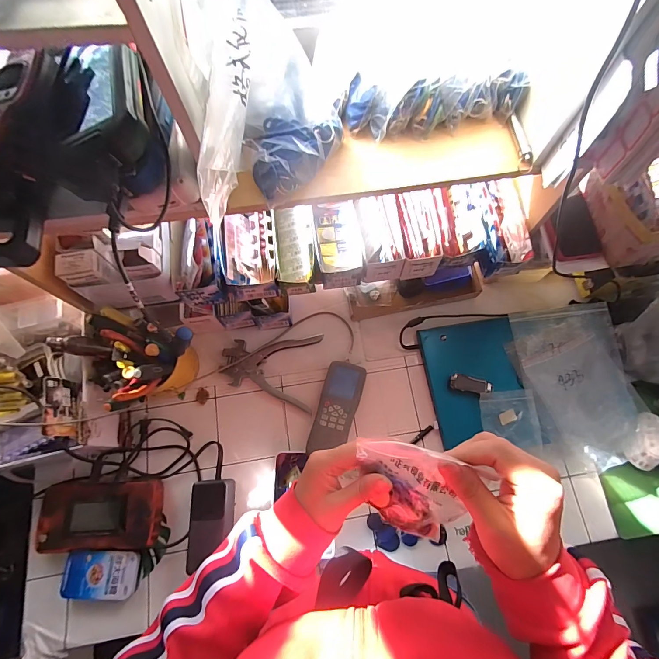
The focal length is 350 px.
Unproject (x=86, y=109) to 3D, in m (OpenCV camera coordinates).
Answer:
(-0.219, -0.197, 0.353)

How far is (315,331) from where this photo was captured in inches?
25.80

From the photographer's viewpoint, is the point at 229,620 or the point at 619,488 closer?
the point at 229,620

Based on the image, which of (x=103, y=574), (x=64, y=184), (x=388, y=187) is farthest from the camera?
(x=103, y=574)

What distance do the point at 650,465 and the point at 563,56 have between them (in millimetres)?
604

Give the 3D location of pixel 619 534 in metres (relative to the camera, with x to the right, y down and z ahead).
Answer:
(0.472, 0.335, 0.507)

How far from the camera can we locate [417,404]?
0.600 m

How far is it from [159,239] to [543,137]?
49.5 cm

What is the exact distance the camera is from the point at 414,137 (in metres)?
0.417

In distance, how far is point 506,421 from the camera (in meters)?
0.552

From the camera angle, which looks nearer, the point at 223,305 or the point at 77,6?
the point at 77,6

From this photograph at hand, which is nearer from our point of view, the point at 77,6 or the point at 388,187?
the point at 77,6

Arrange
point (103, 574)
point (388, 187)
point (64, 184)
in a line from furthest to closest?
point (103, 574)
point (388, 187)
point (64, 184)

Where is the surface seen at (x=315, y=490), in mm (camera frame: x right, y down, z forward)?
(-11, 134, 278)

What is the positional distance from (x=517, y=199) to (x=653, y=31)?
261 mm

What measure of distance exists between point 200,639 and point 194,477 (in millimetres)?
352

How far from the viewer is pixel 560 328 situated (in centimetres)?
58.1

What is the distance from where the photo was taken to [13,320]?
21.59 inches

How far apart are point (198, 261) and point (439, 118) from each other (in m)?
0.370

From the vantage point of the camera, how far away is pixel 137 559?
0.515 meters

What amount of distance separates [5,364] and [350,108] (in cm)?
58.7

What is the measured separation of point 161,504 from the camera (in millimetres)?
552

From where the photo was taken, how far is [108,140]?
30.2cm
